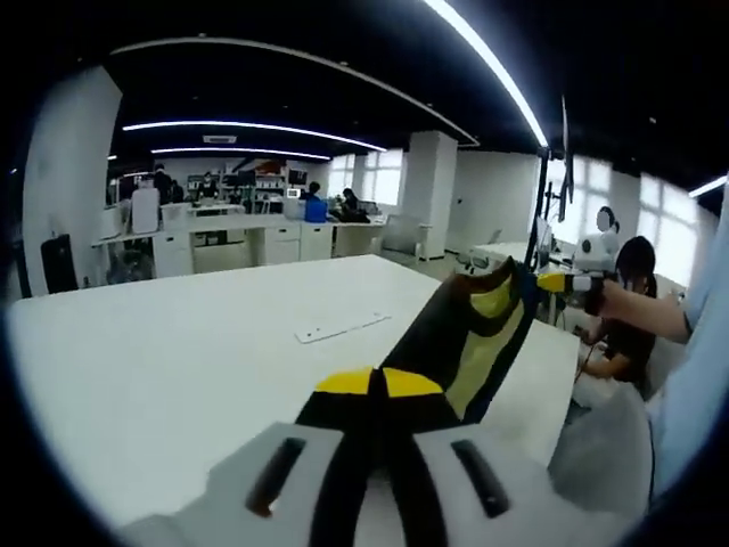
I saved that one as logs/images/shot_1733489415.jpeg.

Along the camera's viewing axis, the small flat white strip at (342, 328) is 63 cm out.
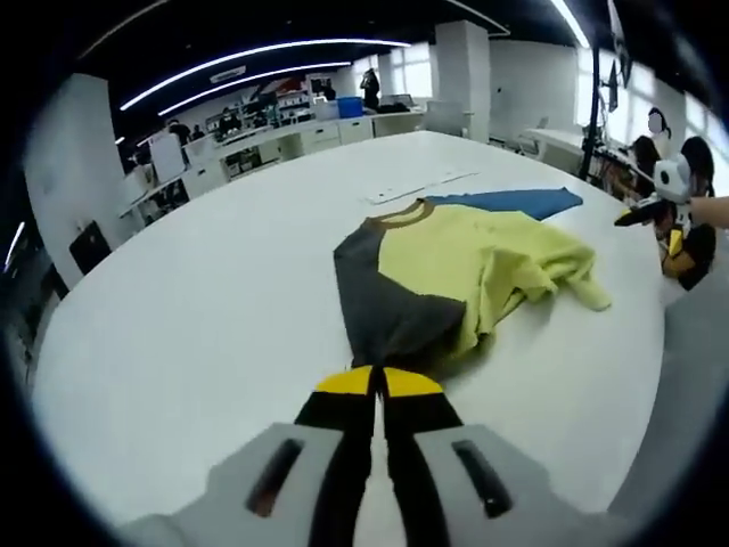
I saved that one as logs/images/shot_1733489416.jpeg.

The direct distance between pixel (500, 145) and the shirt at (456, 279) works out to 494 cm.
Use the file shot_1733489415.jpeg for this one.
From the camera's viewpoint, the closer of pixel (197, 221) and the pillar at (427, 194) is pixel (197, 221).
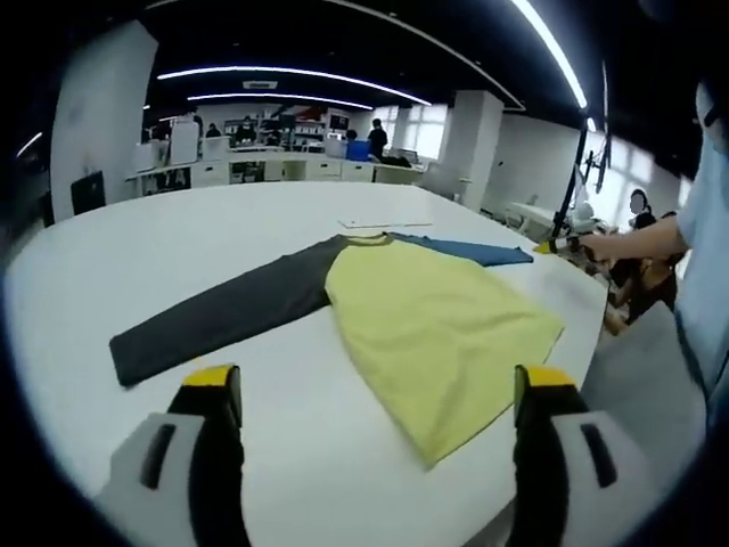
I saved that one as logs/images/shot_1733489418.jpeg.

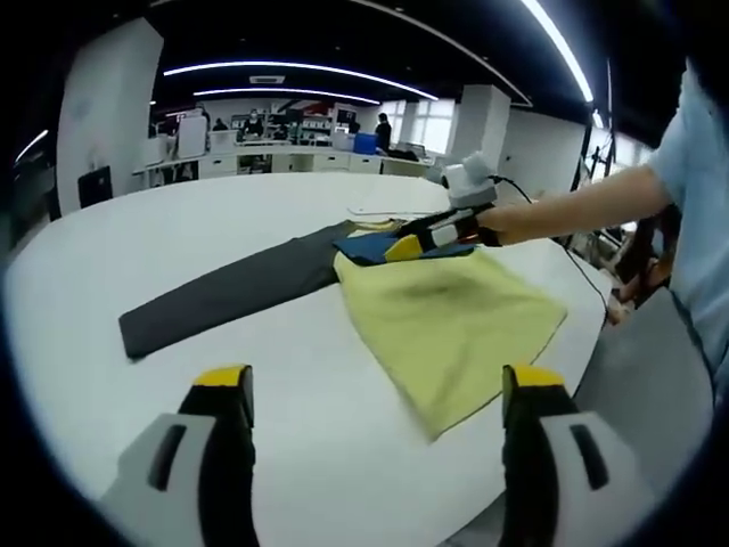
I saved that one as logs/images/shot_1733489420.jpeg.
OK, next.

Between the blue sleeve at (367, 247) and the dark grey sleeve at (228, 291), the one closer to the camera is the dark grey sleeve.
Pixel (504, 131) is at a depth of 373 cm.
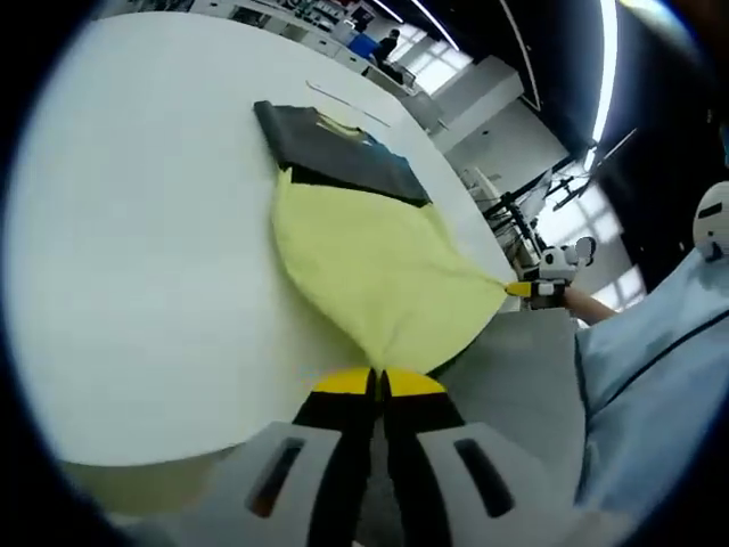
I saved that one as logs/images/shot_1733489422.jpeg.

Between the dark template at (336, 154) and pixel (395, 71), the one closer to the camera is the dark template at (336, 154).
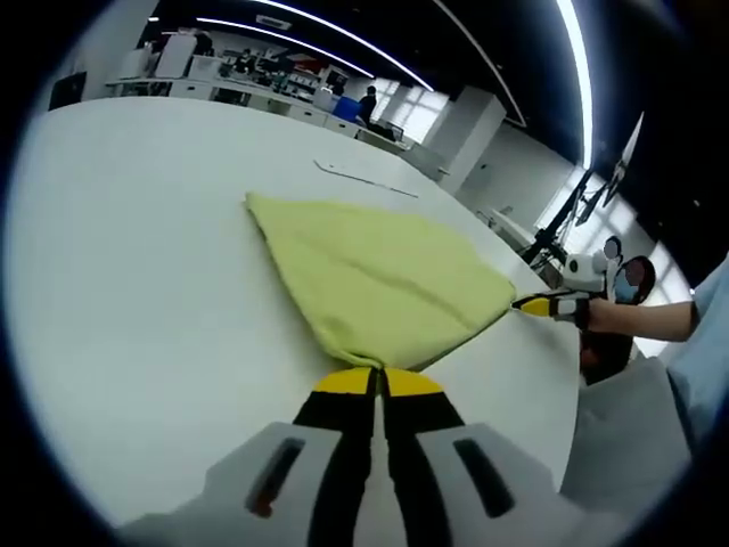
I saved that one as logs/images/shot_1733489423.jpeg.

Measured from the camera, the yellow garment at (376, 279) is 20 cm away.
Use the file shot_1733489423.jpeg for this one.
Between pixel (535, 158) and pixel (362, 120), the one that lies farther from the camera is pixel (535, 158).
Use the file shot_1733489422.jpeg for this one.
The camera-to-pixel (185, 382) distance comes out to 10 cm.
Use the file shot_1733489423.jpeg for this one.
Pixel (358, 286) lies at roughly 18 cm from the camera.
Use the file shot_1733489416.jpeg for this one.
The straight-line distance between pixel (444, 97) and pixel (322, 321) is 493 cm.
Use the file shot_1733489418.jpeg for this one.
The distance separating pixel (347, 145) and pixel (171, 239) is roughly 262 cm.
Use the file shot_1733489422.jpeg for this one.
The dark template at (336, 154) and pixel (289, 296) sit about 22 cm from each other.
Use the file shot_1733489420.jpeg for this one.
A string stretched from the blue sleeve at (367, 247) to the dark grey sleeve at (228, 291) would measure 24 cm.
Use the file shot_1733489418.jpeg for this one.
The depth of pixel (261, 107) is 492 cm.
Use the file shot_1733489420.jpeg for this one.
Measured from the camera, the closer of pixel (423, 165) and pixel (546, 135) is pixel (423, 165).
